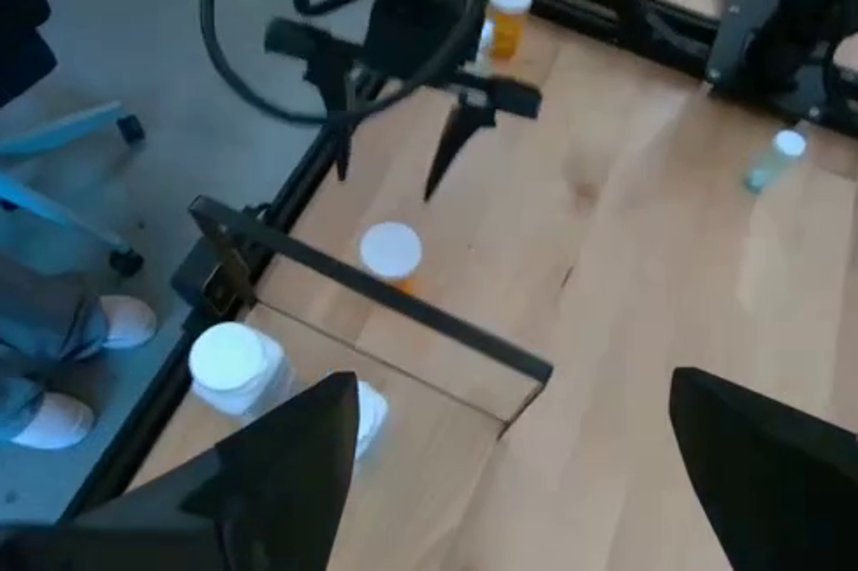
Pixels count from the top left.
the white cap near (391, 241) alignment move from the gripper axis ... Left: 6.5 centimetres / down: 5.4 centimetres
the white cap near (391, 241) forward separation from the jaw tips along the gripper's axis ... 31.4 centimetres
